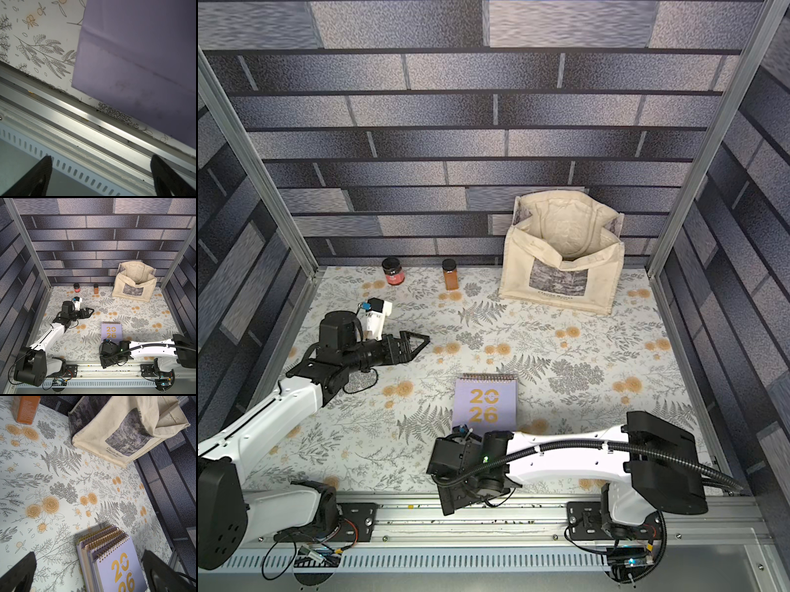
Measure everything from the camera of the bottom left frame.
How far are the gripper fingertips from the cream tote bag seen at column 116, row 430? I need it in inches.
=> 15.3 inches
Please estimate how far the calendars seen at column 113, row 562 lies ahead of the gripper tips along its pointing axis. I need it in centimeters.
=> 9.3 centimeters
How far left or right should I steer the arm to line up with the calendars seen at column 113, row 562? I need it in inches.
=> Right: 2.2 inches
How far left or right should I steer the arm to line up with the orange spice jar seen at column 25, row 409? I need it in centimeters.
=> Left: 15.2 centimeters
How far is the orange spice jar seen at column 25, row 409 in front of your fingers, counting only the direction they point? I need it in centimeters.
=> 25.8 centimeters
